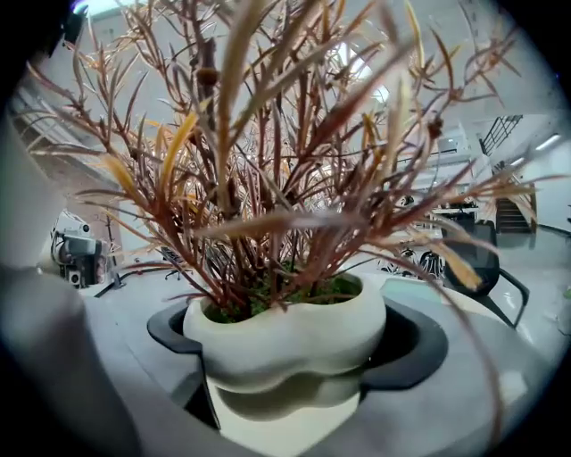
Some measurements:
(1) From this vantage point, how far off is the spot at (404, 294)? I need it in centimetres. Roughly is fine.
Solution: 38 centimetres
